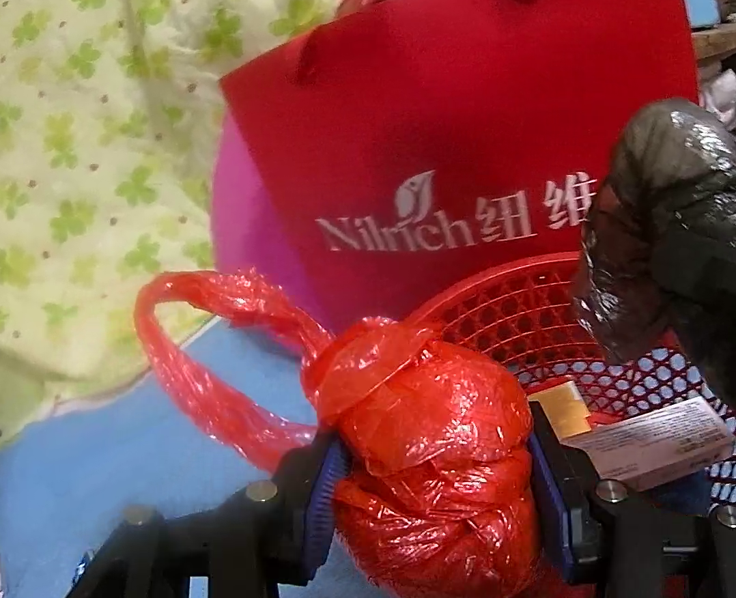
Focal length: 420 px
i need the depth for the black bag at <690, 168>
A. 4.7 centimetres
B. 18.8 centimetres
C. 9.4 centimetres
C
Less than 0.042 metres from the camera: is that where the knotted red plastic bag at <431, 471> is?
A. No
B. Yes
A
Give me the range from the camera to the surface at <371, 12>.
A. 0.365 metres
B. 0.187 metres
B
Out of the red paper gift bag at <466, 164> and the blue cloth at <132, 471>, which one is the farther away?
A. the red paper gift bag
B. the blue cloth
B
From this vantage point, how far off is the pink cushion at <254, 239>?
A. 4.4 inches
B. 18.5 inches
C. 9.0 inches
B
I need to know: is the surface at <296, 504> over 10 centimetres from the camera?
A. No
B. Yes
A
